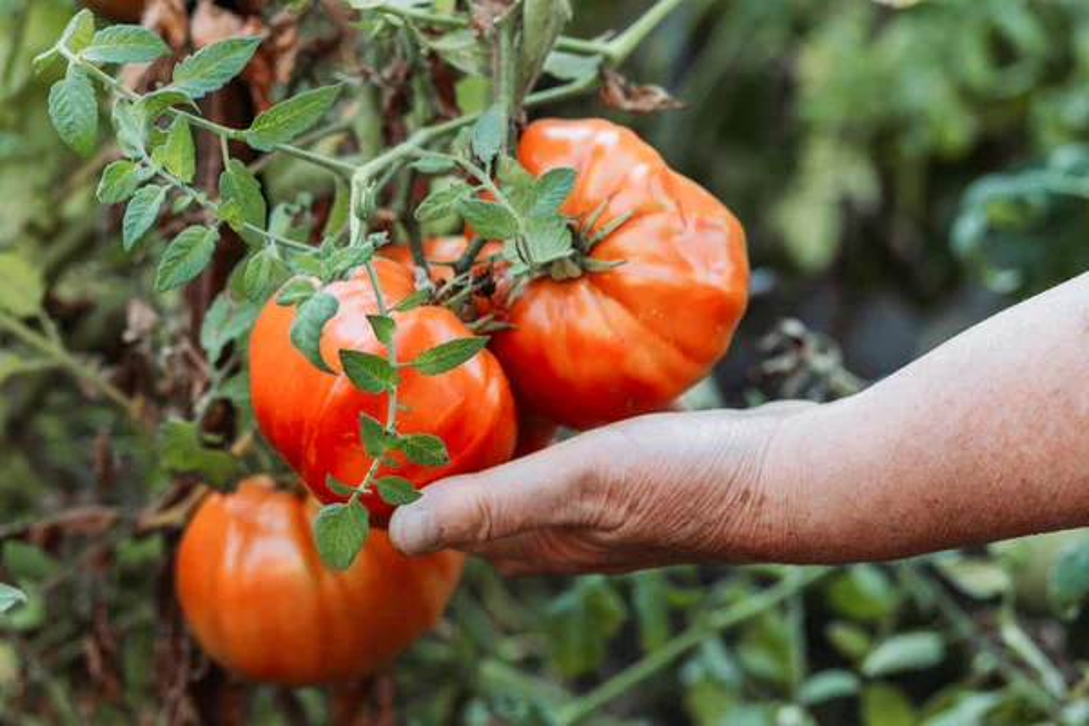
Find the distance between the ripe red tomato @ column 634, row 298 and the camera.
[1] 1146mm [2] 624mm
[2]
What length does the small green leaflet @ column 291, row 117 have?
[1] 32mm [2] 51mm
[1]
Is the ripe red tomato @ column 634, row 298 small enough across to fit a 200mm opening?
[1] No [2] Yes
[2]
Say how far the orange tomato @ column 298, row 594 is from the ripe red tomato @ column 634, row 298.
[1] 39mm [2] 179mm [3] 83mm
[2]
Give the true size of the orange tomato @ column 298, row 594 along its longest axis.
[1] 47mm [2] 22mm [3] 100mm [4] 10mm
[3]
